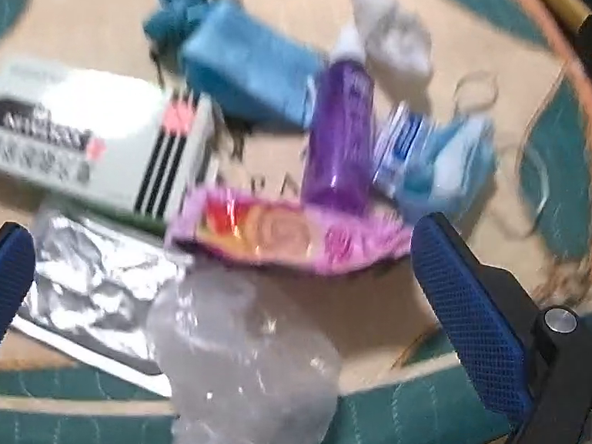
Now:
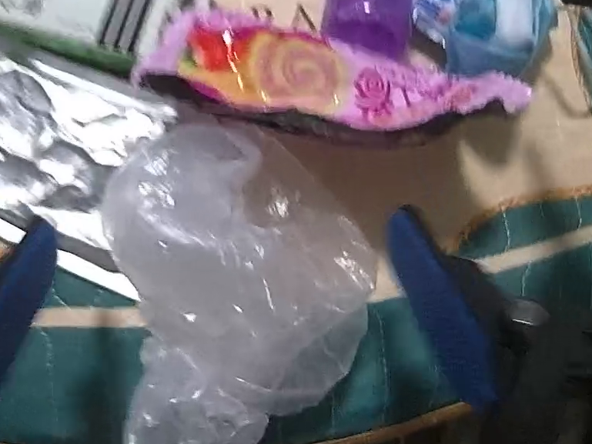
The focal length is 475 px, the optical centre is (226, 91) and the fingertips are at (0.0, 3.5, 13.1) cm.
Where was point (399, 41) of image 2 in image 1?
[359, 204]
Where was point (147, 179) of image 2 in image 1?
[180, 309]
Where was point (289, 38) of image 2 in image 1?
[274, 209]
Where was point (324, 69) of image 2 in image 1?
[300, 230]
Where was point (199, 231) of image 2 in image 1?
[215, 340]
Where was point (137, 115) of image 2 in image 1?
[166, 262]
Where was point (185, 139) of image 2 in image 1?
[202, 281]
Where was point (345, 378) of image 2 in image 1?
out of view
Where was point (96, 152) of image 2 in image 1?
[135, 290]
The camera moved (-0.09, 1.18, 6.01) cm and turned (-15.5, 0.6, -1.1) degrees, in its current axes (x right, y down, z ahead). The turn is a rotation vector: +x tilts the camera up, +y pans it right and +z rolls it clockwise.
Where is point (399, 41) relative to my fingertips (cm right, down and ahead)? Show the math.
Match in image 1: (359, 204)
Lens distortion: small
Corrected for the turn = (359, 204) rotated by (15.5, -0.6, 1.1) degrees = (349, 76)
Parallax in x = 349 − 399 = -50 px
Pixels from centre = 349 − 226 = 123 px
Depth = (focal length × move right − pixels from centre × move ahead) ÷ parallax = (475 × (-0.09) − 123 × 6.01) ÷ (-50) = (-42.75 − 739.23) ÷ (-50) = -781.98 ÷ (-50) = 15.6 cm
Right of the camera ≈ 6.0 cm
Down from the camera ≈ -1.7 cm
From the fingertips = (right, down, depth) − fingertips = (6.0, -1.7, 15.6) − (0.0, 3.5, 13.1) = (6.0, -5.2, 2.5) cm
Between the fingers? no
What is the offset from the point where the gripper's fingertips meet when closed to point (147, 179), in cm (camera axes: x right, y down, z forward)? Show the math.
Match in image 1: (180, 309)
Lens distortion: too large to triangulate
Depth ≈ 11.3 cm
Right of the camera = (x − centre x) × depth ÷ focal length = (147 − 226) × 11.3 ÷ 475 = -1.9 cm
Down from the camera = (y − centre y) × depth ÷ focal length = (179 − 91) × 11.3 ÷ 475 = 2.1 cm
From the fingertips = (right, down, depth) − fingertips = (-1.9, 2.1, 11.3) − (0.0, 3.5, 13.1) = (-1.9, -1.4, -1.8) cm
Between the fingers? maybe
